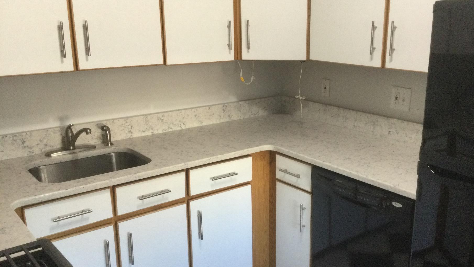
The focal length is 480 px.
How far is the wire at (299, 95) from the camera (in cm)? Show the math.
Endpoints: (300, 61), (301, 118)
Real size: about 33.8 cm
Size in pixels = sqrt((301 - 300)^2 + (118 - 61)^2) = 57 px
Depth = focal length * real size / size in pixels = 480 * 33.8 / 57 = 284.6 cm
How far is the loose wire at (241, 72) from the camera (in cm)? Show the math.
Endpoints: (252, 61), (252, 82)
Real size: about 13.1 cm
Size in pixels = 82 - 61 = 21 px
Depth = focal length * real size / size in pixels = 480 * 13.1 / 21 = 299.4 cm
